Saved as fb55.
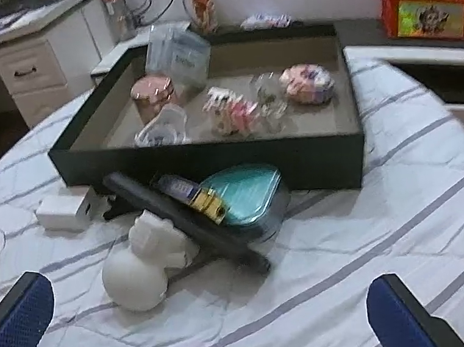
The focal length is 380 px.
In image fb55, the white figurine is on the left.
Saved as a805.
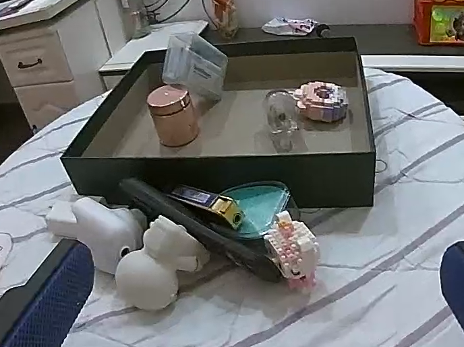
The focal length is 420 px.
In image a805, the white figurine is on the left.
